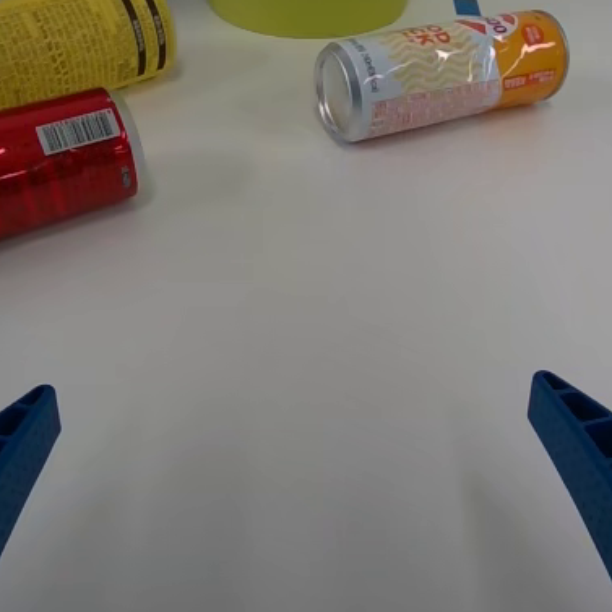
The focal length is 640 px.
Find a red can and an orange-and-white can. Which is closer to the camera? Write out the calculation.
Red can: pixel (8, 172), depth ≈ 25.3 cm
Orange-and-white can: pixel (354, 90), depth ≈ 31.2 cm
Depths: 25.3 < 31.2
Closer to the camera: red can
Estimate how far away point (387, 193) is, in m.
0.311
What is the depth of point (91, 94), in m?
0.276
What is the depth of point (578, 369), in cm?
23.1
